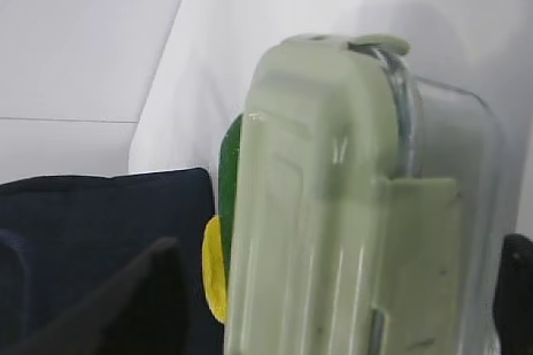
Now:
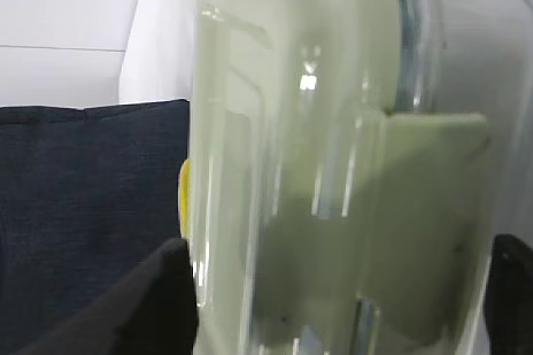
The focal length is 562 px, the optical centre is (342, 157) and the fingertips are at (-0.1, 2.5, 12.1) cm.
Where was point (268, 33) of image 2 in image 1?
[308, 130]
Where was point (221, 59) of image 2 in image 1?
[264, 148]
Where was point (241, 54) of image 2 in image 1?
[284, 145]
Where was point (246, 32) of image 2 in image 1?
[287, 130]
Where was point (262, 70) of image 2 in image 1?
[302, 155]
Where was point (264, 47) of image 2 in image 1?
[304, 139]
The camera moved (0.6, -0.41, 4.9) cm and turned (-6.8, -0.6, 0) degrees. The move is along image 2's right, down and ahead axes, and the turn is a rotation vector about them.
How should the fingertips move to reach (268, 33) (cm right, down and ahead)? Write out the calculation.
In image 1: (308, 130)
Lens distortion: small
Without the rotation = (308, 130) rotated by (6.8, 0.6, 0) degrees = (314, 62)
Disparity in x = 314 − 268 = 46 px
Pixels from centre = 314 − 342 = -28 px
Depth = (focal length × move right − pixels from centre × move ahead) / disparity = (562 × 0.6 − (-28) × 4.9) / 46 = (337.2 − (-137.2)) / 46 = 474.4 / 46 = 10.3 cm
Right of the camera = (x − centre x) × depth / focal length = (268 − 342) × 10.3 / 562 = -1.4 cm
Down from the camera = (y − centre y) × depth / focal length = (33 − 157) × 10.3 / 562 = -2.3 cm
From the fingertips = (right, down, depth) − fingertips = (-1.4, -2.3, 10.3) − (-0.1, 2.5, 12.1) = (-1.3, -4.8, -1.8) cm
Is that point where the fingertips would close? no
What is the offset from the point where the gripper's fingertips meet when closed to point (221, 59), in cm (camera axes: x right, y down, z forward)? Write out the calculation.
In image 1: (264, 148)
Lens distortion: small
Without the rotation = (264, 148) rotated by (6.8, 0.6, 0) degrees = (269, 81)
Disparity in x = 269 − 221 = 48 px
Pixels from centre = 269 − 342 = -73 px
Depth = (focal length × move right − pixels from centre × move ahead) / disparity = (562 × 0.6 − (-73) × 4.9) / 48 = (337.2 − (-357.7)) / 48 = 694.9 / 48 = 14.5 cm
Right of the camera = (x − centre x) × depth / focal length = (221 − 342) × 14.5 / 562 = -3.1 cm
Down from the camera = (y − centre y) × depth / focal length = (59 − 157) × 14.5 / 562 = -2.5 cm
From the fingertips = (right, down, depth) − fingertips = (-3.1, -2.5, 14.5) − (-0.1, 2.5, 12.1) = (-3.0, -5.0, 2.4) cm
Is that point where the fingertips would close? no
